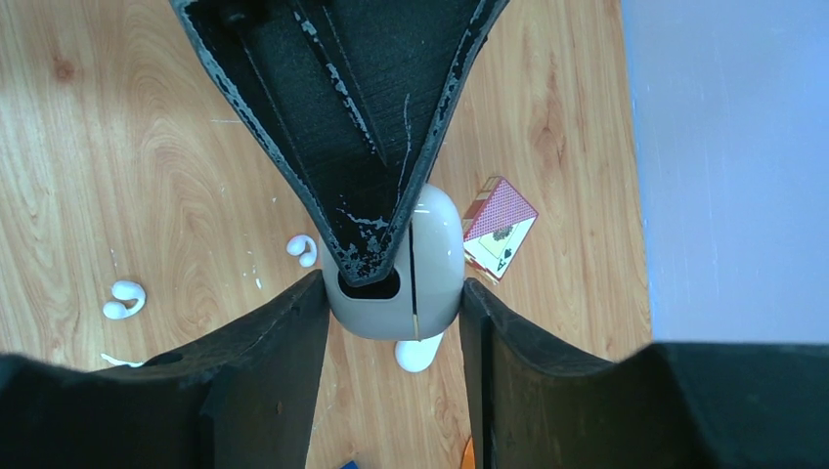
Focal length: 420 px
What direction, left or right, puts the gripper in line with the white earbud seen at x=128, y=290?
left
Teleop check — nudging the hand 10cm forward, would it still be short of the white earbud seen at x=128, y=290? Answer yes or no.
no
